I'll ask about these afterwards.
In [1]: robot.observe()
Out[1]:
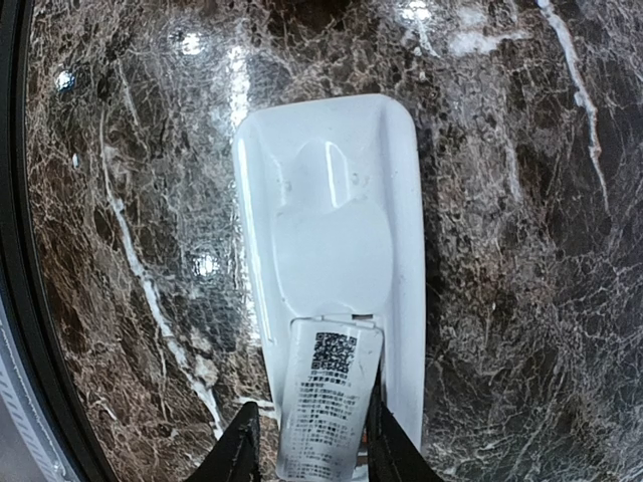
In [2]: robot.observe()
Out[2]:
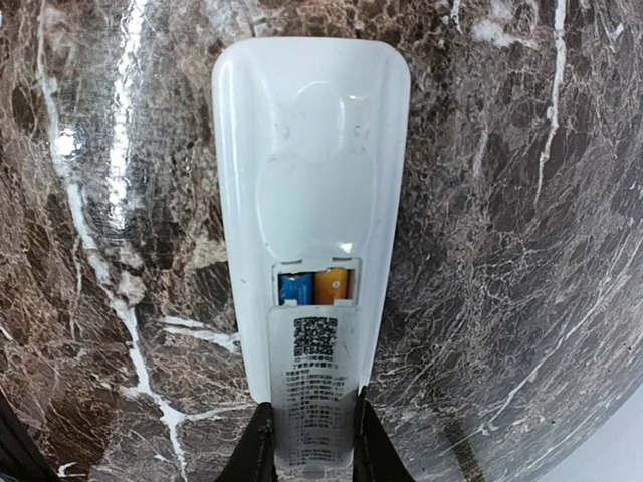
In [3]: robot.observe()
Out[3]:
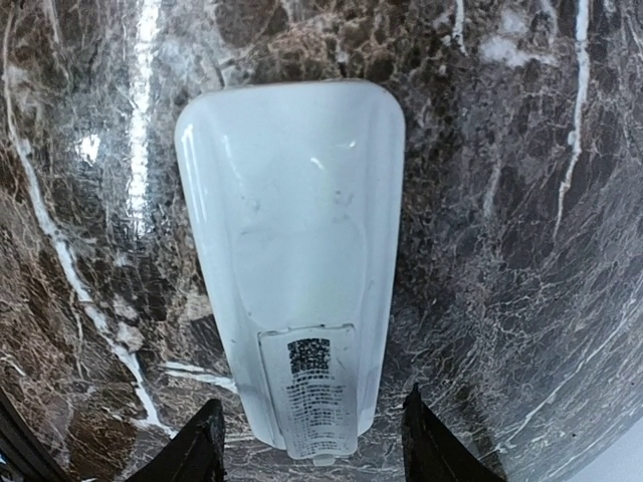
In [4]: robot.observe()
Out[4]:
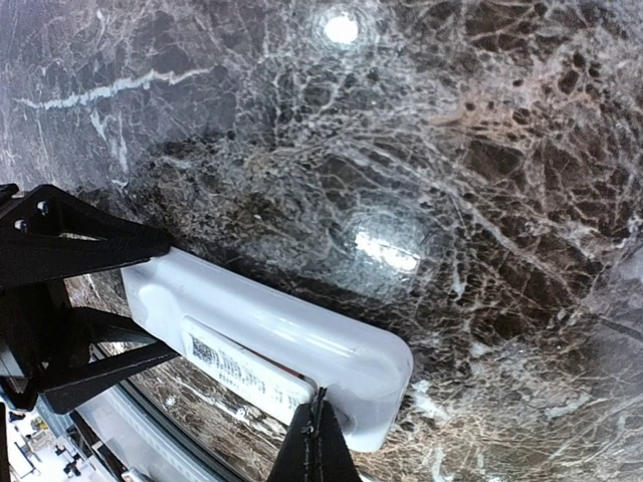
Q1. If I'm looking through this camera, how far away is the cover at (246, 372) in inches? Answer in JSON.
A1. {"value_in": 4.1}

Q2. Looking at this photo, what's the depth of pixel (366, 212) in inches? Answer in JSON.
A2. {"value_in": 3.6}

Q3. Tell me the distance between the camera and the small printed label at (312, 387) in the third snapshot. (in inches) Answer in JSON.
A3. {"value_in": 3.6}

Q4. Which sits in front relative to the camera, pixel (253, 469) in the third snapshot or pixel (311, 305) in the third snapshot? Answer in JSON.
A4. {"value": "pixel (311, 305) in the third snapshot"}

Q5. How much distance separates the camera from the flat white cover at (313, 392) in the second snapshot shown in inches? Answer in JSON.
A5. {"value_in": 3.5}

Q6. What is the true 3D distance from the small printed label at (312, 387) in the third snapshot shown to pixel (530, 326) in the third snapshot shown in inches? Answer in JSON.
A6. {"value_in": 4.1}

